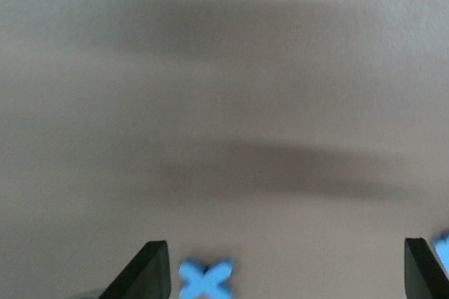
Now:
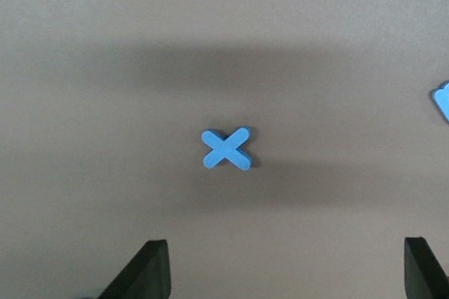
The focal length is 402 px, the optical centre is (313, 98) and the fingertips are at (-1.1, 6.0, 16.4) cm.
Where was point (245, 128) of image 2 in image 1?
[228, 263]
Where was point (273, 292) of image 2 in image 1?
out of view
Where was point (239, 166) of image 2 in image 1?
out of view
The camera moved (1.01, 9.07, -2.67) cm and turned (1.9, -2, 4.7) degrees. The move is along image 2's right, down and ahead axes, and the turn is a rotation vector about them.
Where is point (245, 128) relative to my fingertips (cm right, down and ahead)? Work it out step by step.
Same point in image 1: (228, 263)
Lens distortion: small
With the camera's turn undone = (228, 263) rotated by (-1.9, 2, -4.7) degrees = (256, 284)
Disparity in y = 284 - 128 = 156 px
Pixels from centre = 284 - 98 = 186 px
Depth = (focal length * move down - pixels from centre * move ahead) / disparity = (402 * 9.07 - 186 * (-2.67)) / 156 = (3646.14 - (-496.62)) / 156 = 4142.76 / 156 = 26.6 cm
Right of the camera = (x - centre x) * depth / focal length = (245 - 313) * 26.6 / 402 = -4.5 cm
Down from the camera = (y - centre y) * depth / focal length = (128 - 98) * 26.6 / 402 = 2.0 cm
From the fingertips = (right, down, depth) - fingertips = (-4.5, 2.0, 26.6) - (-1.1, 6.0, 16.4) = (-3.4, -4.0, 10.2) cm
Is that point where the fingertips would close? no
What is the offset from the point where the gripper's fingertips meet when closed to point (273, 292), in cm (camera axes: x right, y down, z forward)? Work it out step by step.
Same point in image 1: out of view, so can't triangulate
Depth ~ 28.6 cm
Right of the camera = (x - centre x) * depth / focal length = (273 - 313) * 28.6 / 402 = -2.8 cm
Down from the camera = (y - centre y) * depth / focal length = (292 - 98) * 28.6 / 402 = 13.8 cm
From the fingertips = (right, down, depth) - fingertips = (-2.8, 13.8, 28.6) - (-1.1, 6.0, 16.4) = (-1.7, 7.8, 12.2) cm
Is that point where the fingertips would close? no
